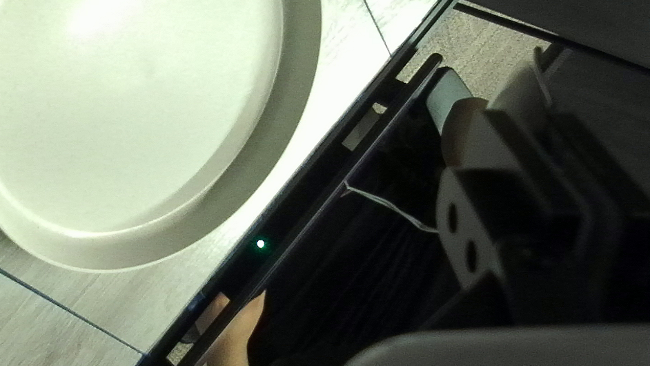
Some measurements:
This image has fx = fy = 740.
Prompt: What's the depth of the surface at (644, 90) in this frame? Measure in centimeters. Roughly is fine. Tell me briefly.
Response: Somewhere near 250 centimeters.

Prompt: How far does the surface at (403, 59) lie from the point of view of this shot? Measure in centimeters. Roughly is fine. Tell me briefly.
Response: 64 centimeters from the camera.

Prompt: The surface at (354, 308) vs the surface at (493, 334), which is nearer the lens? Tell me briefly.
Response: The surface at (493, 334) is the nearer one.

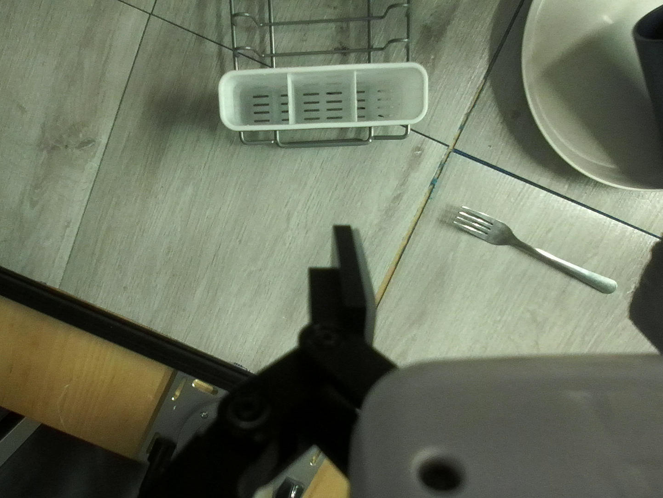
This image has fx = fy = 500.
Prompt: What's the depth of the surface at (481, 310) in this frame? Measure in centimeters. Roughly is fine. Tell me briefly.
Response: Somewhere near 52 centimeters.

Prompt: How far does the surface at (195, 169) lie from the point of view of this shot? Measure in centimeters. Roughly is fine. Tell me briefly.
Response: 49 centimeters from the camera.

Prompt: The surface at (525, 421) vs the surface at (264, 267), which is nearer the lens? Tell me briefly.
Response: The surface at (525, 421) is the nearer one.

